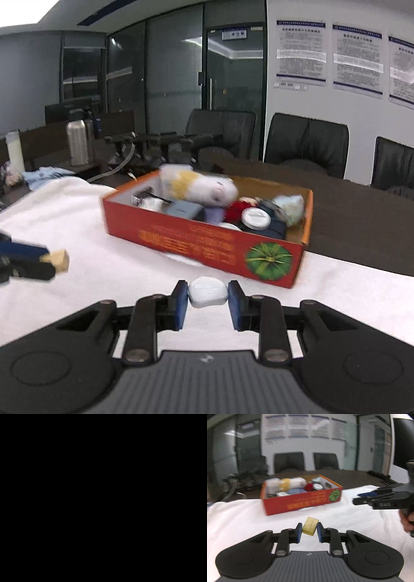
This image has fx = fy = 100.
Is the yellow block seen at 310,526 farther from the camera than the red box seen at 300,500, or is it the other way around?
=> The red box
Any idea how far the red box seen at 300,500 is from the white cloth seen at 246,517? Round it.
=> Approximately 22 cm
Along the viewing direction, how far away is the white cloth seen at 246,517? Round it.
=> Approximately 31 cm
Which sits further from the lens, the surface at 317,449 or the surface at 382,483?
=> The surface at 317,449
